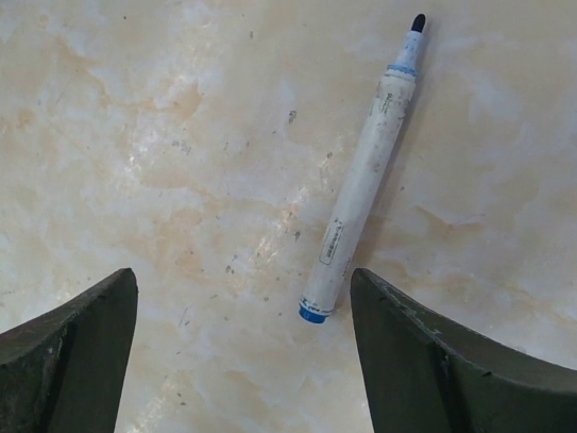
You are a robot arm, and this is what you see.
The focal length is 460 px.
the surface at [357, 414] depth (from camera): 22.4 cm
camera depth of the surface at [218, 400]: 24.7 cm
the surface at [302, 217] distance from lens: 22.2 cm
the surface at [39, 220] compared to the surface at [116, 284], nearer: The surface at [116, 284]
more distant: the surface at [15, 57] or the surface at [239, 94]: The surface at [15, 57]
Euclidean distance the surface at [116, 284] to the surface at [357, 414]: 15.2 cm
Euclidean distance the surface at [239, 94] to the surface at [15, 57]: 15.1 cm
